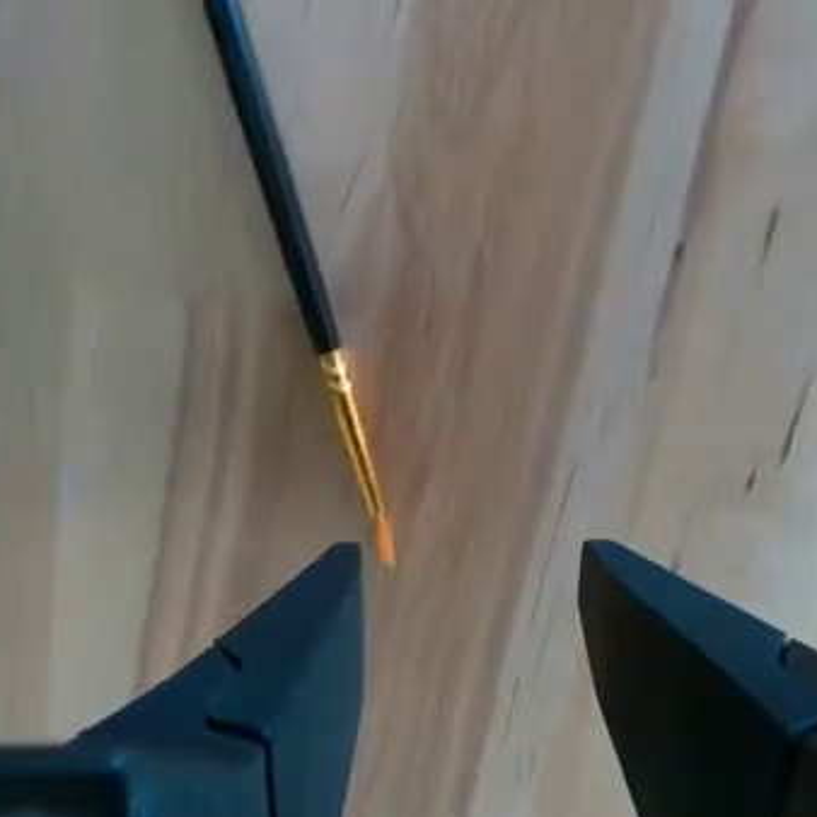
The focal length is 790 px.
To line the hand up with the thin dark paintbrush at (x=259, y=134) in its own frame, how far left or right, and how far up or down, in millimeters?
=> It's 32 mm to the left and 57 mm up.
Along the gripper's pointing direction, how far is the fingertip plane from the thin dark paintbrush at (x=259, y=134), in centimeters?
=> Estimated 2.3 cm.
